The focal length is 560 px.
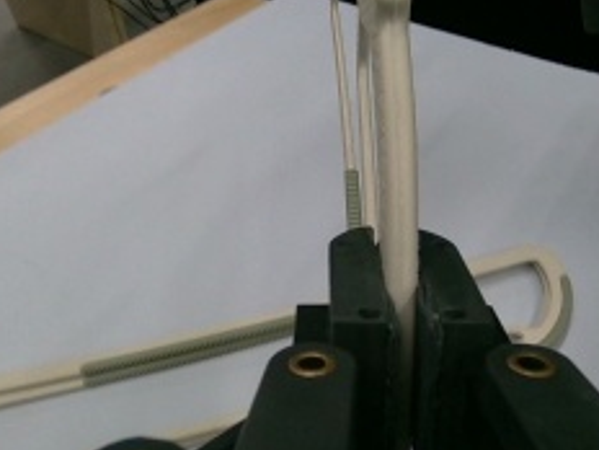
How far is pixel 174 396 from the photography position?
0.30 metres

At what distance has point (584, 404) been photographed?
5.9 cm

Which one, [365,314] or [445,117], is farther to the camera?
[445,117]

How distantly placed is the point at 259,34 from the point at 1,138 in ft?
0.86

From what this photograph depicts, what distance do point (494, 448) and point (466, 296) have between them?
2.2 cm

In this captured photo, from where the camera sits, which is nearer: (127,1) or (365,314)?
(365,314)

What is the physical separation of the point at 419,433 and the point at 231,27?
22.74 inches

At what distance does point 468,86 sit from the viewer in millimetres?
497

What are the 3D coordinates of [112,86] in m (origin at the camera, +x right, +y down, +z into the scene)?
(-0.181, -0.134, 0.559)

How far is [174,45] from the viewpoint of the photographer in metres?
0.61

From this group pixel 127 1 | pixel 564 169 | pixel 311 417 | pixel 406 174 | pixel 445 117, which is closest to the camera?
pixel 311 417

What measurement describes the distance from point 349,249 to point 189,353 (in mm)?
237

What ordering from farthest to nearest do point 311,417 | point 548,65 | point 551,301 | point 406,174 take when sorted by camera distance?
point 548,65 → point 551,301 → point 406,174 → point 311,417

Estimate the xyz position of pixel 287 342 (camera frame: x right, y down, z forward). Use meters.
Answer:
(-0.006, 0.068, 0.321)

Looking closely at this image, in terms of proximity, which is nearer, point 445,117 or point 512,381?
point 512,381

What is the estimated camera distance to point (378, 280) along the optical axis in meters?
0.09

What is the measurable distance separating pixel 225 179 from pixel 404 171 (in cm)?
34.9

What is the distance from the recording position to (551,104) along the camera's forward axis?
1.546 ft

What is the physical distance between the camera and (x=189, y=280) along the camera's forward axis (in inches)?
14.04

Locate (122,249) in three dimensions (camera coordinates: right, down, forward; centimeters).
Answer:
(-11.7, 1.7, 37.8)

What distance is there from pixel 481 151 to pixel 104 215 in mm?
285

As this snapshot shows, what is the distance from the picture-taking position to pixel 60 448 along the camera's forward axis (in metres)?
0.28

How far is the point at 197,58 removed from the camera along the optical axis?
1.823 feet
